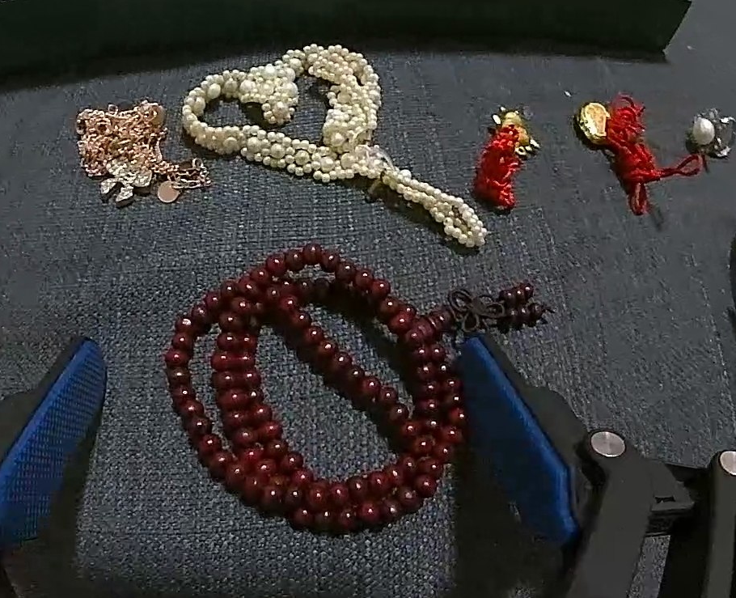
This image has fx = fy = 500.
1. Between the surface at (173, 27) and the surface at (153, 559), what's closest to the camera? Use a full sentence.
Measured from the camera, the closer of the surface at (173, 27) and the surface at (153, 559) is the surface at (153, 559).
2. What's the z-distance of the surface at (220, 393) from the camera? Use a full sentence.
The camera is separated from the surface at (220, 393) by 0.111 meters.
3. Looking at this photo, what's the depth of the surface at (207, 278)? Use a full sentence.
From the viewpoint of this photo, the surface at (207, 278) is 0.127 meters away.
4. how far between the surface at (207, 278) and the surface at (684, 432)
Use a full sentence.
In the real scene, the surface at (207, 278) and the surface at (684, 432) are separated by 0.150 meters, point to point.
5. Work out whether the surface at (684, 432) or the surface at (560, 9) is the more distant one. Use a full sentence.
Out of the surface at (684, 432) and the surface at (560, 9), the one further from the camera is the surface at (560, 9).
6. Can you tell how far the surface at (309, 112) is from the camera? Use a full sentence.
Measured from the camera, the surface at (309, 112) is 0.155 meters away.
